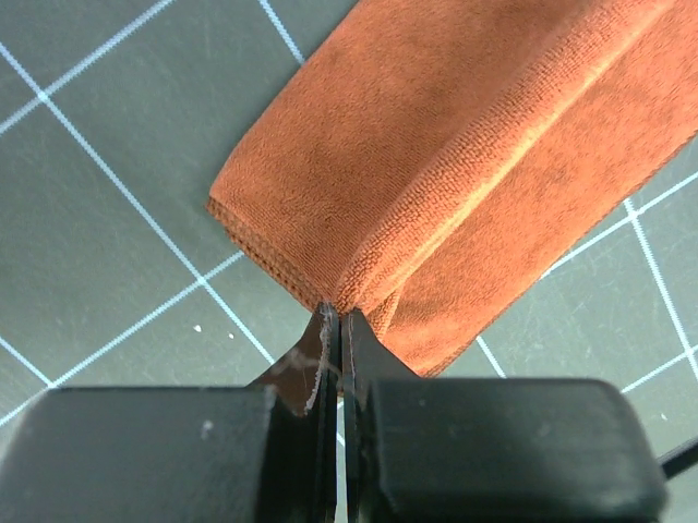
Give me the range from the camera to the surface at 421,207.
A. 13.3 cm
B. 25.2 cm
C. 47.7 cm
A. 13.3 cm
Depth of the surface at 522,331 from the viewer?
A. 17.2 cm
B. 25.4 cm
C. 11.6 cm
B. 25.4 cm
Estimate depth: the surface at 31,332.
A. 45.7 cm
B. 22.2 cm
B. 22.2 cm
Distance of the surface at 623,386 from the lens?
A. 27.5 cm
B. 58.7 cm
A. 27.5 cm
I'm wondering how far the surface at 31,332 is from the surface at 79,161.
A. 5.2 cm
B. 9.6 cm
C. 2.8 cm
B. 9.6 cm
